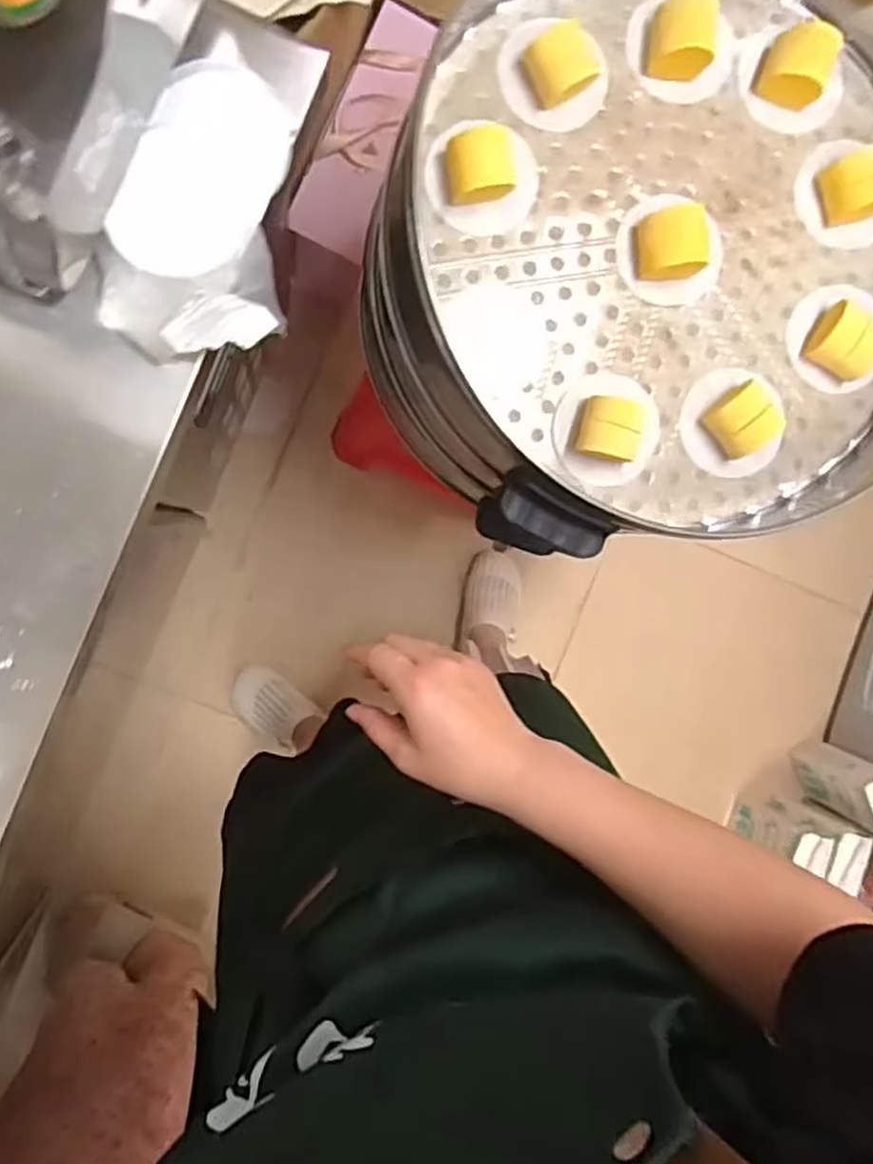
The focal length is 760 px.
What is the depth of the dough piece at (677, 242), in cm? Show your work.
Endpoints: (671, 204), (671, 281)
Physical span ≈ 6.5 cm
Span in pixels = 281 − 204 = 77 px
Distance = focal length × physical span ÷ span in pixels = 760 × 6.5 ÷ 77 = 64.2 cm
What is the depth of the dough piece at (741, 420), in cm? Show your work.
Endpoints: (712, 444), (778, 397)
Physical span ≈ 7.2 cm
Span in pixels = √((778 − 712)² + (444 − 397)²) = 81 px
Distance = focal length × physical span ÷ span in pixels = 760 × 7.2 ÷ 81 = 67.6 cm
